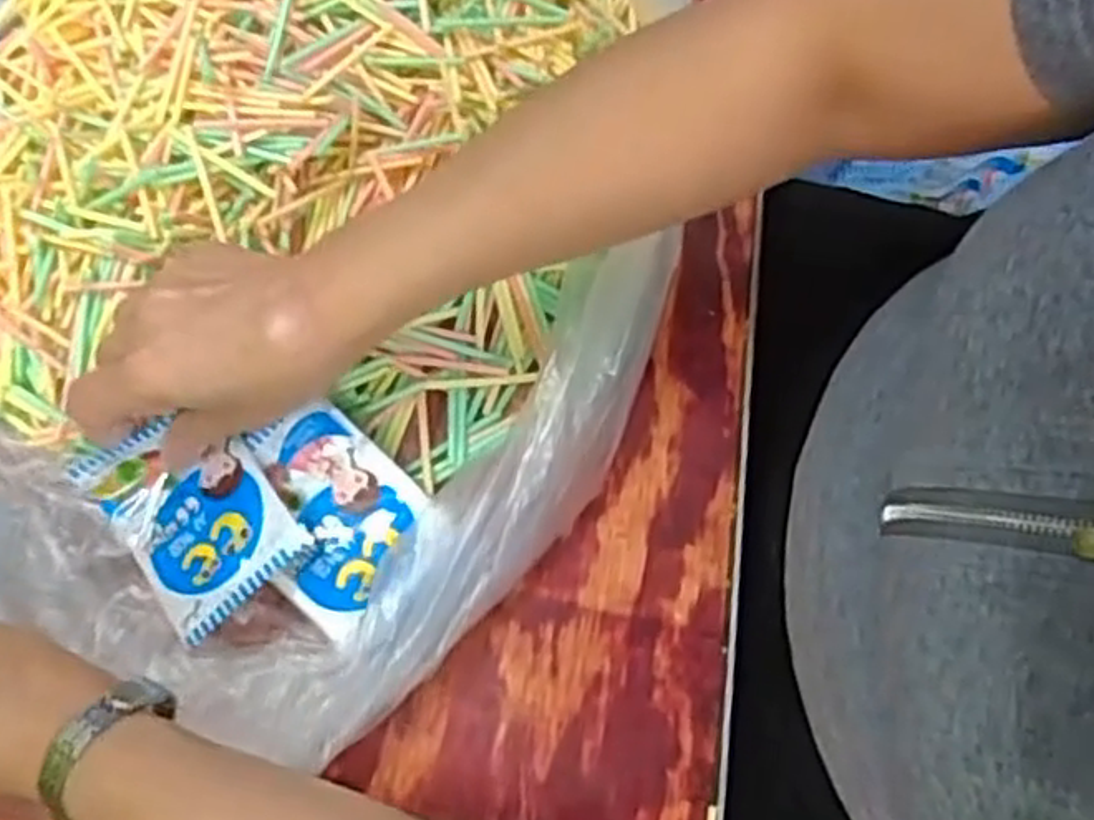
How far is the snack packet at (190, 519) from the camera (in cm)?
45.8
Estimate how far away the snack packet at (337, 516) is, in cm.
46.0
